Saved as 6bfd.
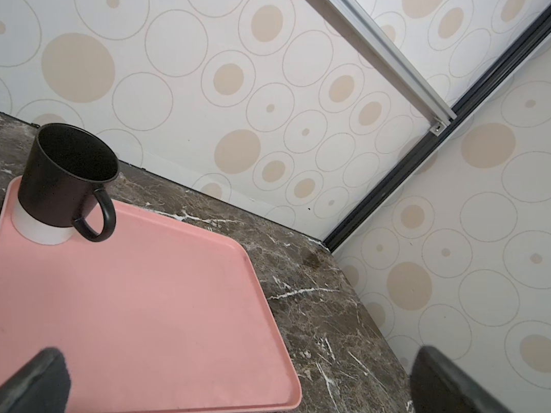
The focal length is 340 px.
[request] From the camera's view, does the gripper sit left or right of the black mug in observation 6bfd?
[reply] right
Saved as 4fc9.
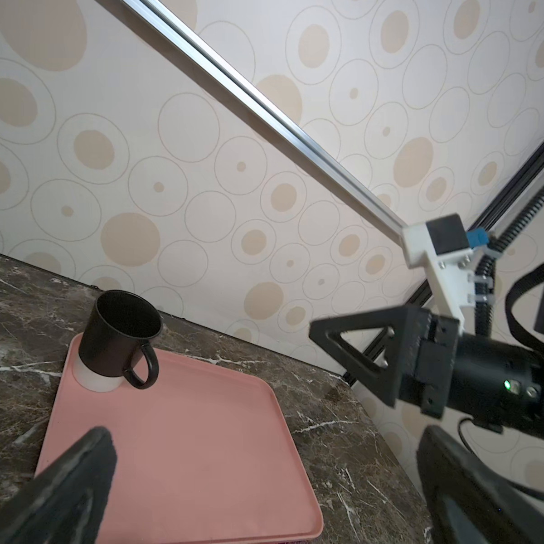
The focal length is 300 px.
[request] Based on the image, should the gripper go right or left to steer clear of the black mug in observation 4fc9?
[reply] right
